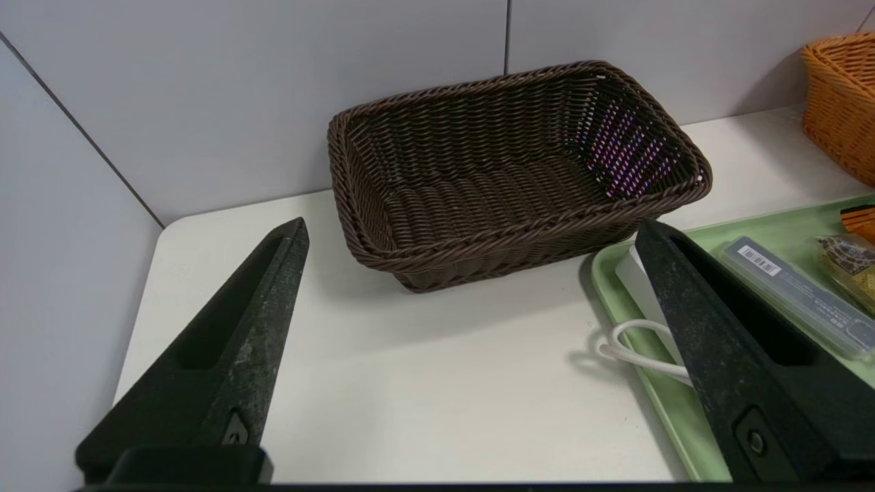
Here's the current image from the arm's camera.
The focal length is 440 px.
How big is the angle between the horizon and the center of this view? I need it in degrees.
51
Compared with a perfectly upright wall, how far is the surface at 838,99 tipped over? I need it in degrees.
20
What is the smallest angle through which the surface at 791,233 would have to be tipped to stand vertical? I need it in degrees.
89
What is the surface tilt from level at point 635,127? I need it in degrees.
80
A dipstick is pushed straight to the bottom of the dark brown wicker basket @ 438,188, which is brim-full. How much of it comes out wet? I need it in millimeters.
94
